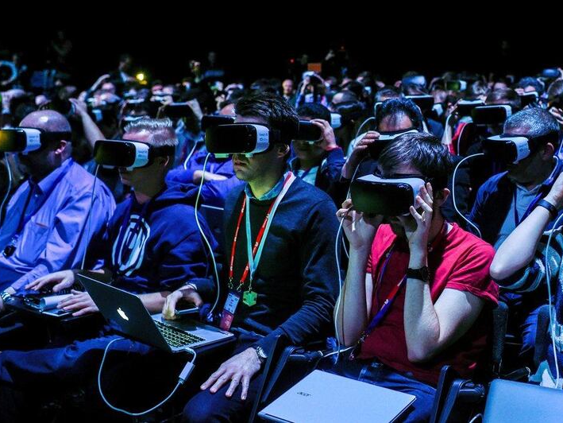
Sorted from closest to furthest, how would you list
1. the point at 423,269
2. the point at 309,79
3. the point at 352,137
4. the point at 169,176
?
the point at 423,269 < the point at 169,176 < the point at 352,137 < the point at 309,79

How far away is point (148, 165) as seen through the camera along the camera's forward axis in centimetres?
276

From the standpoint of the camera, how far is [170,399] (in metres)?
2.34

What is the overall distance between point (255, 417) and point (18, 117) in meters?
4.25

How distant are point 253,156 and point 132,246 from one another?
2.35 feet

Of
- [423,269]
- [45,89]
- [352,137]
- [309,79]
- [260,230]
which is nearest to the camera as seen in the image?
[423,269]

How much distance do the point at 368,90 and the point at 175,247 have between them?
5.52 m

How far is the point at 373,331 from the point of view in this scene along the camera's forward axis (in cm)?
200

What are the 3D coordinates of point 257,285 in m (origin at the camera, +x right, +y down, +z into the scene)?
(-0.08, 0.25, 2.33)

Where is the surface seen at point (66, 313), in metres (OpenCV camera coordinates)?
(-0.77, 0.37, 2.47)

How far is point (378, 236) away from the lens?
2.14 metres

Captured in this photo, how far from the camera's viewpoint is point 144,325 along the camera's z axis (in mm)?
2024

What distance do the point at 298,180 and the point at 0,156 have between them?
215 cm

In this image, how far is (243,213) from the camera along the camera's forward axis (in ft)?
8.06

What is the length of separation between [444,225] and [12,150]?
2.02 m

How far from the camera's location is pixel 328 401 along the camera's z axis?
1625mm

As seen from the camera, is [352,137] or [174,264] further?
[352,137]

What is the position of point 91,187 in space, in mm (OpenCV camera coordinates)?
(-871, -111, 3148)

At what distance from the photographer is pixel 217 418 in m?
1.92

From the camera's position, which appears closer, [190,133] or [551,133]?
[551,133]

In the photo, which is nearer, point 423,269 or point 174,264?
point 423,269

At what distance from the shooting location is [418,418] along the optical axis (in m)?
1.70

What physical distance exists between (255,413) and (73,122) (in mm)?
3216
